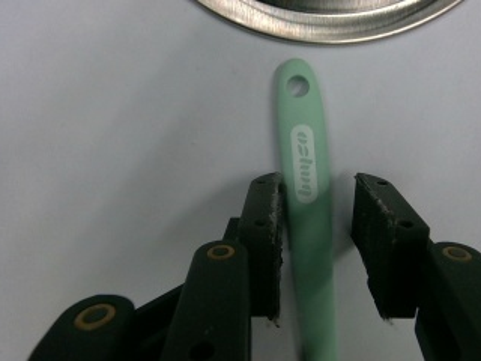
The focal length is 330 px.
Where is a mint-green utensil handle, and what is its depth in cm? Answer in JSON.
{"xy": [299, 109], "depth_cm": 10.9}
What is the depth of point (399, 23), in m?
0.109
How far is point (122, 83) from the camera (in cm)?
11.3
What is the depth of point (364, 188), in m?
0.089
